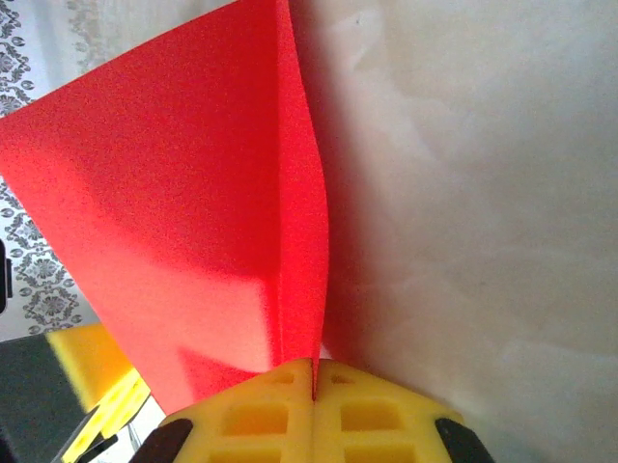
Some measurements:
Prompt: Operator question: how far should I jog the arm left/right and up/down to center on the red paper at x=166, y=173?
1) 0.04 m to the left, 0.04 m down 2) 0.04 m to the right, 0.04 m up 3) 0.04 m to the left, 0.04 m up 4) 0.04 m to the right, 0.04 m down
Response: 3

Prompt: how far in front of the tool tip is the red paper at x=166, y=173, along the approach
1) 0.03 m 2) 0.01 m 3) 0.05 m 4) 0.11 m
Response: 1

